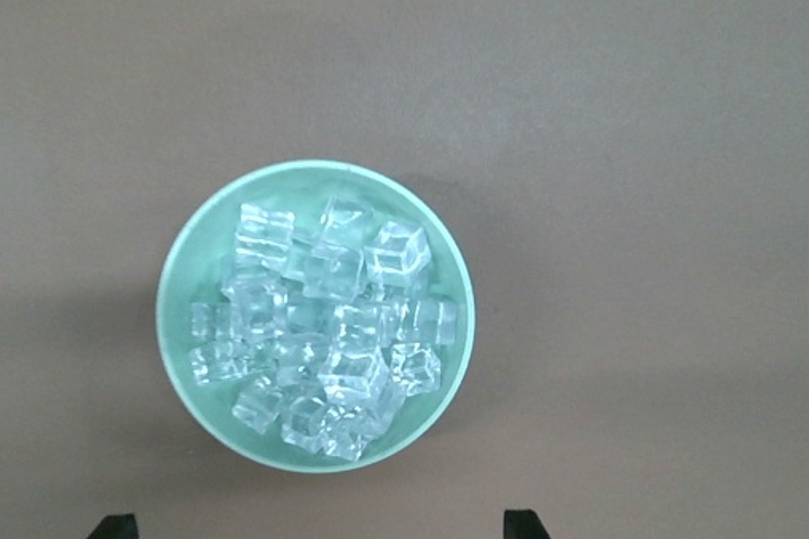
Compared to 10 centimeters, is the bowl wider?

Yes.

